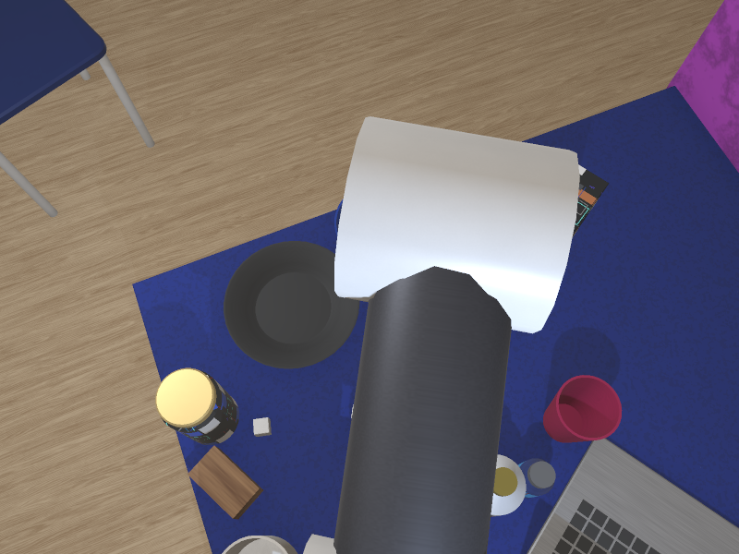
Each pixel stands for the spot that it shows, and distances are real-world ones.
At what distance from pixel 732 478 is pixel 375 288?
0.739 meters

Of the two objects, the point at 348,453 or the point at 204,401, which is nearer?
the point at 348,453

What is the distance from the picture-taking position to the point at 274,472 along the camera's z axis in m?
0.838

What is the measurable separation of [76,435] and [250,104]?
1.187m

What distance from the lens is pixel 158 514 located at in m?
1.707

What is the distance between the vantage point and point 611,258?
37.49 inches

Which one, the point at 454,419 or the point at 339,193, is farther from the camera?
the point at 339,193

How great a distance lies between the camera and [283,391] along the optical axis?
87.8 cm

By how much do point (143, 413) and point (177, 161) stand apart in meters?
0.828

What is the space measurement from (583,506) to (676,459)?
0.147 meters

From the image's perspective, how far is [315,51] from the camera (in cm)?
228.9

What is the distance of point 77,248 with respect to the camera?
78.70 inches

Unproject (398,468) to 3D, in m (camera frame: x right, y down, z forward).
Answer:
(0.013, 0.088, 0.296)

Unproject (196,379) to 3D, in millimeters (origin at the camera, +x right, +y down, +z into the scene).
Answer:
(-199, 118, 739)

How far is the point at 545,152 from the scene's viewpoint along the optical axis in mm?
318

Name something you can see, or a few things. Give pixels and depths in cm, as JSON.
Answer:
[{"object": "block", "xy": [225, 482], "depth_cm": 80.0}, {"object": "plate", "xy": [288, 306], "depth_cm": 92.0}, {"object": "cube", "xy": [261, 427], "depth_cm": 84.0}, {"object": "cup", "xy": [583, 411], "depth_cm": 85.0}]

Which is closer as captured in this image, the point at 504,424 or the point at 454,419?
the point at 454,419

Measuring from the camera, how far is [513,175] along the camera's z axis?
11.98 inches
